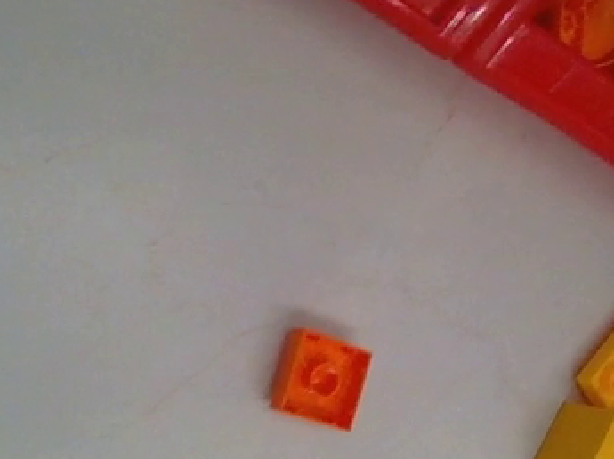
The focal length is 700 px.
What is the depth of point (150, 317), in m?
0.24
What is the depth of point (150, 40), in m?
0.24
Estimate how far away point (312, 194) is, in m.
0.27
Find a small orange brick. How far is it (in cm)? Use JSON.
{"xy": [323, 378], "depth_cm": 26.4}
